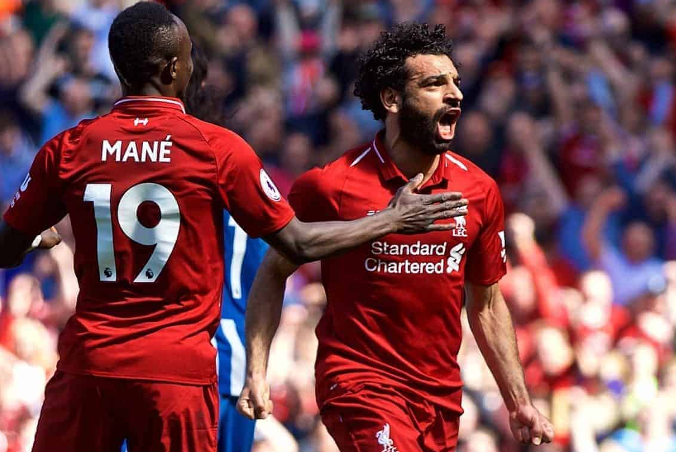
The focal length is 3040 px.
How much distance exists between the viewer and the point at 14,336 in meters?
24.1

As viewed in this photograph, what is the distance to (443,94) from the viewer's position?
542 inches

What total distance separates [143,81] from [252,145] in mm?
15204

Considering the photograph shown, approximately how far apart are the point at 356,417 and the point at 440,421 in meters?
0.50

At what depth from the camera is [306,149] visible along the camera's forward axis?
26.5m

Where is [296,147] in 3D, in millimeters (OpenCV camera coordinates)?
(-362, -681, 26265)

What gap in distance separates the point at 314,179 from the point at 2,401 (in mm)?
9477

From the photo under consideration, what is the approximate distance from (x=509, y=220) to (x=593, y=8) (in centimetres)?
522

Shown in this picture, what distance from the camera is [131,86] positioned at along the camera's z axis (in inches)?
464

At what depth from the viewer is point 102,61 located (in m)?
30.5

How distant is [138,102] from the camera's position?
11709mm

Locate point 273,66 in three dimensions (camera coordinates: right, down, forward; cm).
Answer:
(-64, -158, 3008)

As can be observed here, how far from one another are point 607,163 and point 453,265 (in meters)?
12.0

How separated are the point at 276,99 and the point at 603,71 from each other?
358 cm

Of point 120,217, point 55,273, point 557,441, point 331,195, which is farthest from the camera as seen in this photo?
point 55,273

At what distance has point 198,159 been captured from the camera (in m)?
11.5

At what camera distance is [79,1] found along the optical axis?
3346 centimetres

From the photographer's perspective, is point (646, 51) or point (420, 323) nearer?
point (420, 323)

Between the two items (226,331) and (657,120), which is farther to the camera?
(657,120)

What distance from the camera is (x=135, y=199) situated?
448 inches

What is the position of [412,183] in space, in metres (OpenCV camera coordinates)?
(0.30, -0.17, 12.38)

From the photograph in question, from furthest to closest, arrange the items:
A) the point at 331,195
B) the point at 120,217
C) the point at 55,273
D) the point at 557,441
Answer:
the point at 55,273 > the point at 557,441 > the point at 331,195 > the point at 120,217

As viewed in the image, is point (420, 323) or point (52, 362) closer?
point (420, 323)
